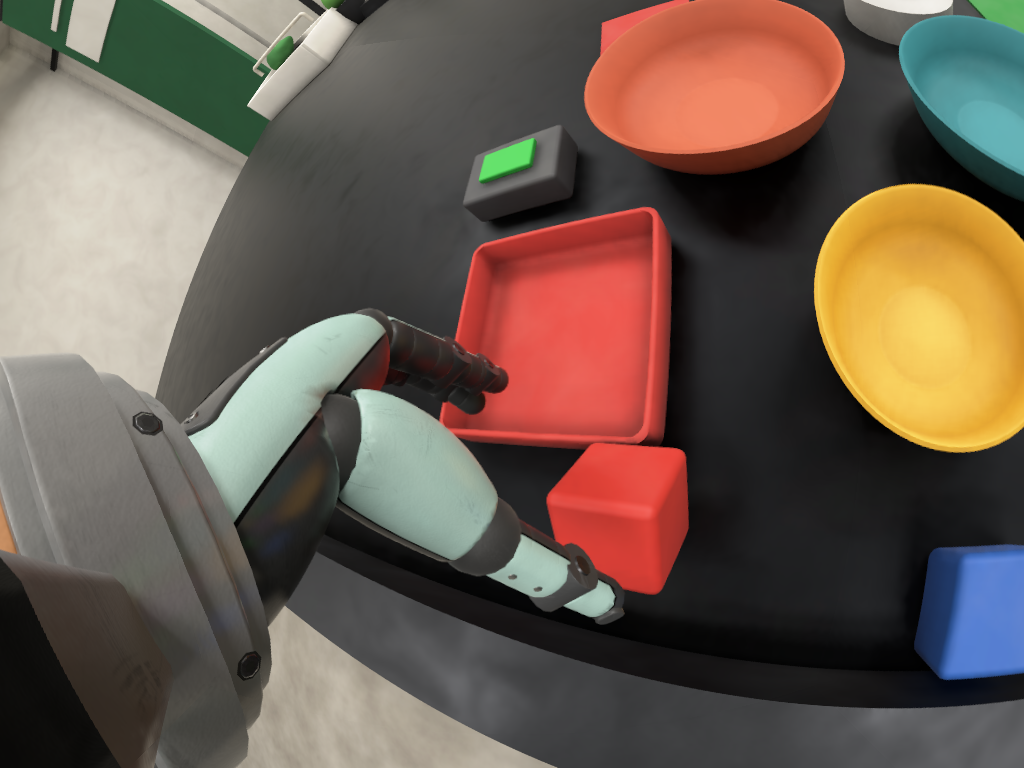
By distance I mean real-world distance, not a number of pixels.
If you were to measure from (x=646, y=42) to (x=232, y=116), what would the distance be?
9.491 ft

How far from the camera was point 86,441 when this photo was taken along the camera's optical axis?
0.093ft

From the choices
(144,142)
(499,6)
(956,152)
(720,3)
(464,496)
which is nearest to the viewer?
(464,496)

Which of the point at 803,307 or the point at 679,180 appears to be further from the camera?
the point at 679,180

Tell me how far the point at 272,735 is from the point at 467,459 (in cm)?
261.8

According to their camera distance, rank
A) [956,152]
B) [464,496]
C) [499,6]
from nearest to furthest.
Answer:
1. [464,496]
2. [956,152]
3. [499,6]

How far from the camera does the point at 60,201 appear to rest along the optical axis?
2.680m

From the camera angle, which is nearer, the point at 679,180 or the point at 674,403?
the point at 674,403

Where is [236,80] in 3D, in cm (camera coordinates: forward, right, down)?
(174.6, -153.6, -169.2)

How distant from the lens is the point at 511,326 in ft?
1.018

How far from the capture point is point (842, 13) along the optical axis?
0.208m

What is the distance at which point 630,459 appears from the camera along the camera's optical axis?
0.191 m

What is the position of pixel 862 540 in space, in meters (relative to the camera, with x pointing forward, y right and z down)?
(0.153, 0.162, 0.072)

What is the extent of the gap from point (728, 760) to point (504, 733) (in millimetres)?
109

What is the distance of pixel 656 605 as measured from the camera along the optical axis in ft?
0.664

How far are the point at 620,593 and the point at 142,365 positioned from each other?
17.697 feet

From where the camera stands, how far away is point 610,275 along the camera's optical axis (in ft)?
0.900

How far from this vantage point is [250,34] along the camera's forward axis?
2.569 m

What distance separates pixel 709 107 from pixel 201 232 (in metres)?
5.707

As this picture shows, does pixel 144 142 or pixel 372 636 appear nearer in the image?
pixel 372 636

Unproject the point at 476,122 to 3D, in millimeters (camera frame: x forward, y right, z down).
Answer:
(433, -39, -288)

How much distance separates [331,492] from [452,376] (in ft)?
0.287

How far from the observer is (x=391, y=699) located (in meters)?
1.218
